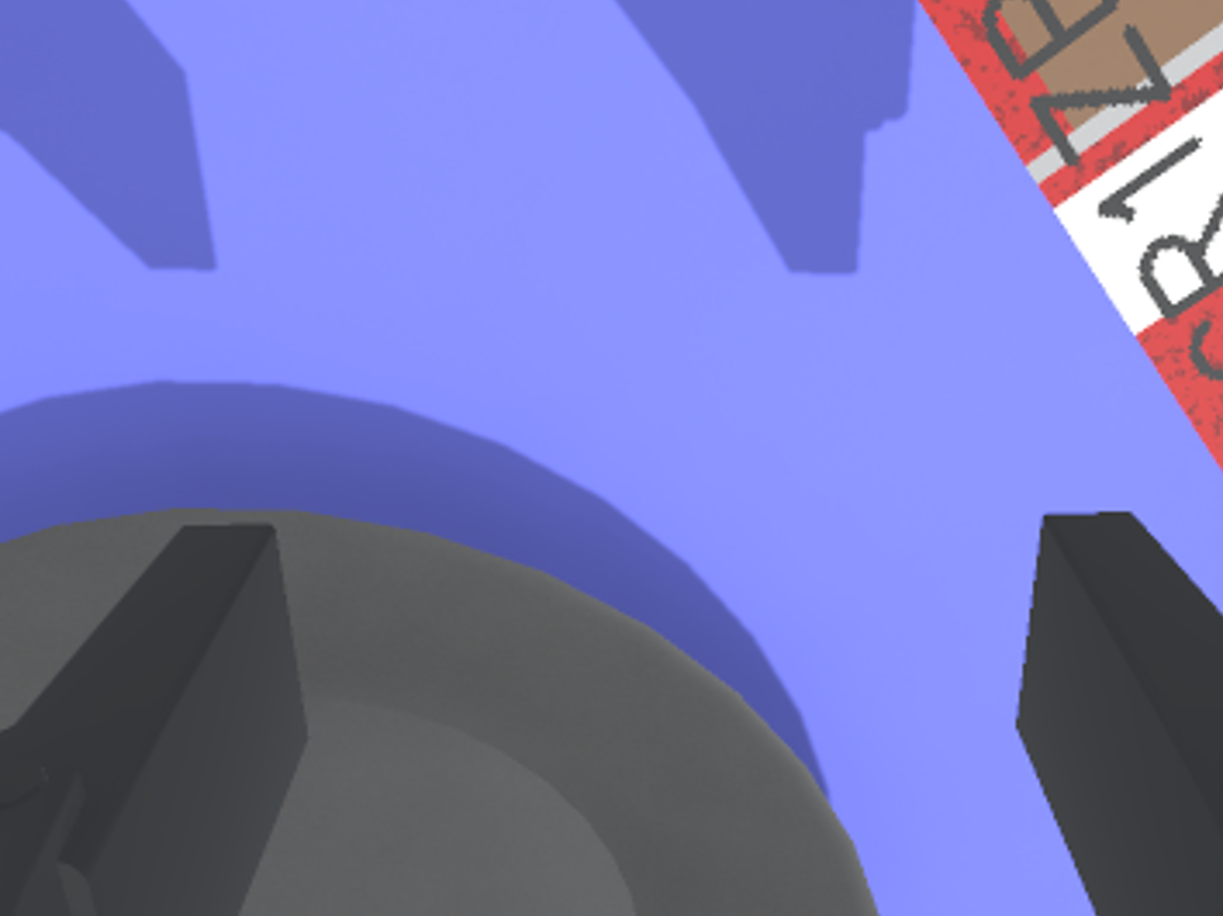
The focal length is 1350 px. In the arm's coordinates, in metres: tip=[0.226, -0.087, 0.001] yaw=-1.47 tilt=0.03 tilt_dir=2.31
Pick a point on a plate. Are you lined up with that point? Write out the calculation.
Plate: pixel (440, 862)
Where the gripper would land: (668, 398)
Offset right in the image ≈ -0.036 m
Offset up in the image ≈ -0.073 m
Image right, in the arm's axes = (cos(yaw), sin(yaw)) = (cos(-1.47), sin(-1.47)) = (0.101, -0.995)
Image up, in the arm's axes = (-sin(yaw), cos(yaw)) = (0.995, 0.101)
Move = offset right × image right + offset up × image up = -0.036 × (0.101, -0.995) + (-0.073) × (0.995, 0.101) = (-0.076, 0.028) m
Goal = tip + move = (0.226, -0.087) + (-0.076, 0.028) = (0.150, -0.059) m
Length of the move = √((-0.076)² + 0.028²) = 0.081 m
Lined up (within 0.02 m)? 0.081 ≥ 0.02, so no
